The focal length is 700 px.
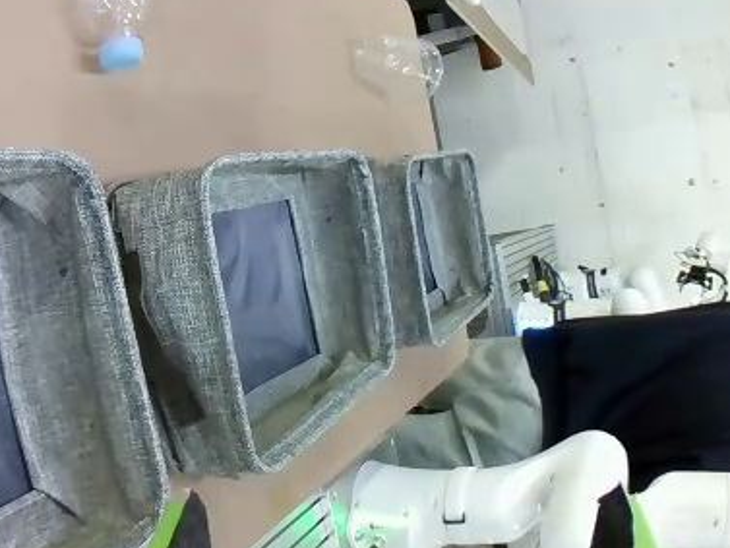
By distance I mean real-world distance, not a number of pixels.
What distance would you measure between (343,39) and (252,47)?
225 millimetres

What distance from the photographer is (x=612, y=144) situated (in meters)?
3.387

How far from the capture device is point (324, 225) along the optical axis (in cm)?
71.0

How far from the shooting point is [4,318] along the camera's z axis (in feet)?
1.241

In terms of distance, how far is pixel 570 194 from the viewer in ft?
11.560

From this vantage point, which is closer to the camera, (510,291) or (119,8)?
(119,8)

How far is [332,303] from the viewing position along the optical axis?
71.5cm

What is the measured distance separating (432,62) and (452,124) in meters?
2.668

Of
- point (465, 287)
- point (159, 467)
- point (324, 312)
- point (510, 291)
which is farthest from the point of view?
point (510, 291)

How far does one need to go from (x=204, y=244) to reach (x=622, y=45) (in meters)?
3.378

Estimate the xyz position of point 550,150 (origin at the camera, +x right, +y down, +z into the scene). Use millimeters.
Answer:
(961, -652, 3537)

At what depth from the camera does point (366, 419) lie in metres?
0.793

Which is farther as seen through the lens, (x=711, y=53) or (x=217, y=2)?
(x=711, y=53)

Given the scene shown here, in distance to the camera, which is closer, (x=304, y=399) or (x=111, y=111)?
(x=111, y=111)

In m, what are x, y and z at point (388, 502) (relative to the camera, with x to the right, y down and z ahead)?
(0.034, 0.328, 0.978)

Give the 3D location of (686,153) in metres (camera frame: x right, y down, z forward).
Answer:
(1.594, -0.619, 3.230)

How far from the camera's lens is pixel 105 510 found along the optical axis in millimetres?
393

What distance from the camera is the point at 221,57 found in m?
0.622

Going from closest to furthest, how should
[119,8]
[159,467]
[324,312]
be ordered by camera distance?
[159,467], [119,8], [324,312]

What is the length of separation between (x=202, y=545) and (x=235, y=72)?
1.875 ft

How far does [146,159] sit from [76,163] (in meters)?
0.166

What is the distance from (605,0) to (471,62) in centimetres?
79.0

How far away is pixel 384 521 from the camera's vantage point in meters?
0.963
